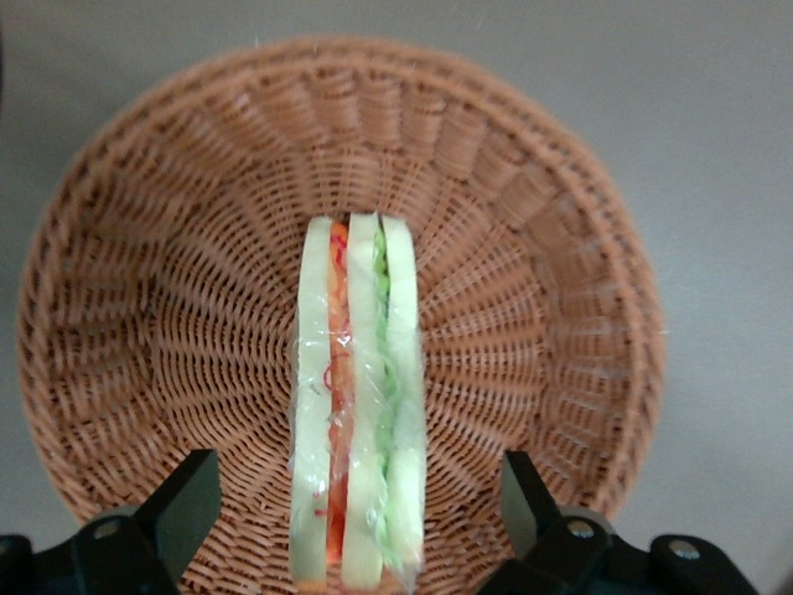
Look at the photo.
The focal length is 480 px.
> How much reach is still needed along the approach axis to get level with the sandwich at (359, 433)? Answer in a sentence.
Along the gripper's pointing direction, the sandwich at (359, 433) lies ahead of the fingertips by 0.7 centimeters.
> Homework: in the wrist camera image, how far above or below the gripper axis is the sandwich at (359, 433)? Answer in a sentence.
In the eye-in-hand camera, the up/down gap between the gripper's aim and the sandwich at (359, 433) is 0.6 centimeters up.
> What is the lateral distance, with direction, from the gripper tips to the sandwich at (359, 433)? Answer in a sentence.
The off-center distance of the sandwich at (359, 433) from the gripper centerline is 0.2 centimeters left.
